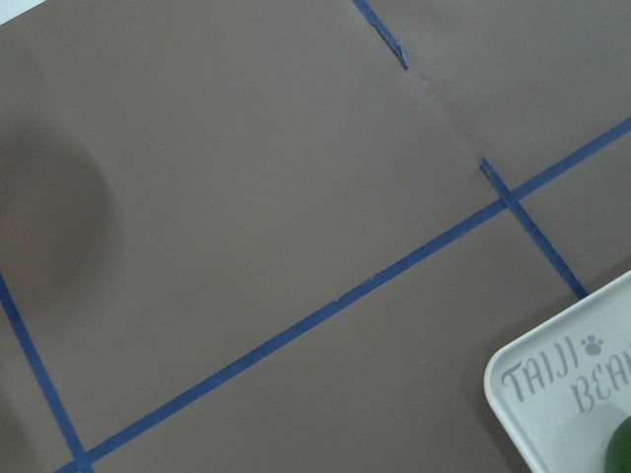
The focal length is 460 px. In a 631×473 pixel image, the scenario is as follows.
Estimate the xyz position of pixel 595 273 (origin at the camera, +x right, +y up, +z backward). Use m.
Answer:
(0.221, -0.027, -0.363)

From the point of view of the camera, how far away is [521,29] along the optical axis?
0.41 meters

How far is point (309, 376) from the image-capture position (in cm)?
35.8

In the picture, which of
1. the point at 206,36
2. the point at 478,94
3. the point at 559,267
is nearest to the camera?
the point at 559,267

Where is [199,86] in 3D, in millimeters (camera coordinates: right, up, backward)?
(-105, 139, -416)

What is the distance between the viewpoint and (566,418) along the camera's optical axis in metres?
0.34

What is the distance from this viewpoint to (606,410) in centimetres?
33.8

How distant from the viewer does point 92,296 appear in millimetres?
379

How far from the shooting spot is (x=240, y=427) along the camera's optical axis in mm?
353

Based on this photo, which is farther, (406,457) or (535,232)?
(535,232)

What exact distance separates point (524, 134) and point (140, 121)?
1.102 feet

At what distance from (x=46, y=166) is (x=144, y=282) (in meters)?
0.14

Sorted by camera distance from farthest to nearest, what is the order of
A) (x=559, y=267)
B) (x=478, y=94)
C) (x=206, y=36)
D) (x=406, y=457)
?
(x=206, y=36), (x=478, y=94), (x=559, y=267), (x=406, y=457)

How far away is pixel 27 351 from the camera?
0.37 m

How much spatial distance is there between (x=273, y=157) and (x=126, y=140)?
133 millimetres

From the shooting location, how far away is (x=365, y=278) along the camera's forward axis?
37.2cm

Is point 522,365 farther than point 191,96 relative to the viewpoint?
No

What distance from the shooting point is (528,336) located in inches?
13.72

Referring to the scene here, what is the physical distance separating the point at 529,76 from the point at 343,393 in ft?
1.03

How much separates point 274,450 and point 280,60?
13.02 inches

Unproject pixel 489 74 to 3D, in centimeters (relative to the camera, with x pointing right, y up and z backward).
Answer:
(15.3, 14.5, -40.4)

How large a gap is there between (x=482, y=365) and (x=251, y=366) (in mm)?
179

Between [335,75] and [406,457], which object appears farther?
[335,75]
